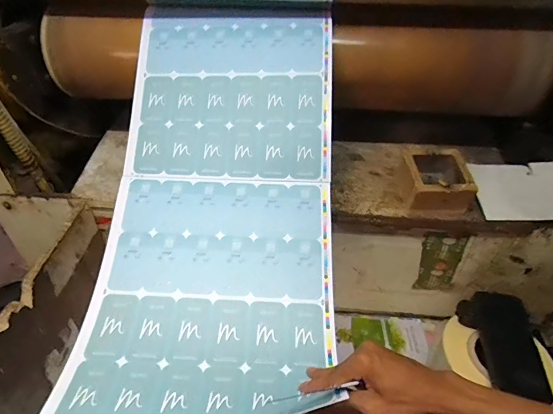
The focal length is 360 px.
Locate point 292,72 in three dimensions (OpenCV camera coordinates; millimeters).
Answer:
(29, -246, 648)

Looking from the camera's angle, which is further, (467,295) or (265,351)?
(467,295)

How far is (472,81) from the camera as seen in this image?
3.220 feet

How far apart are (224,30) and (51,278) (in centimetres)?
57.0

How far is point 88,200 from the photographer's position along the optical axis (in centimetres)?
78.2

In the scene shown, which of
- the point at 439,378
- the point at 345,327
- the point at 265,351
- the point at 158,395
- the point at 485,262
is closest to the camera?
the point at 439,378

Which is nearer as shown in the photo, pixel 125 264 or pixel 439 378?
pixel 439 378

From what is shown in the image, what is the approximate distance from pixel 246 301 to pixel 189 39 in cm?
49.4

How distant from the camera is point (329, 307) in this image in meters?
0.563

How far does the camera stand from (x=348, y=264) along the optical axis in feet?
2.911

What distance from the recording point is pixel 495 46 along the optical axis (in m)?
0.766

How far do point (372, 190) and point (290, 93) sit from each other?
30.6 cm

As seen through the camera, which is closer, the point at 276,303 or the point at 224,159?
the point at 276,303

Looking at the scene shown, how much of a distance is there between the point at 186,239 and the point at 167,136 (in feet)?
0.642

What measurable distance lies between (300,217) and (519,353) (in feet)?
1.372

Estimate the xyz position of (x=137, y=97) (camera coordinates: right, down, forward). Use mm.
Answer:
(-260, -205, 661)

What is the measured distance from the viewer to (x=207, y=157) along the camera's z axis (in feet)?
2.108

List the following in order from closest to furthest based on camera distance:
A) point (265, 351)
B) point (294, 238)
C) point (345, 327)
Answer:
point (265, 351)
point (294, 238)
point (345, 327)

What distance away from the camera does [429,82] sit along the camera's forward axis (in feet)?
3.529

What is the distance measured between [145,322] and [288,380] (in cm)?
21.9

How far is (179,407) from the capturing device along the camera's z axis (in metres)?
0.452

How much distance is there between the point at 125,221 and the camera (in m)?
0.604

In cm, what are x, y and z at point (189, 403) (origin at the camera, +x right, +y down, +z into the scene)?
(-10.7, 24.0, 45.9)
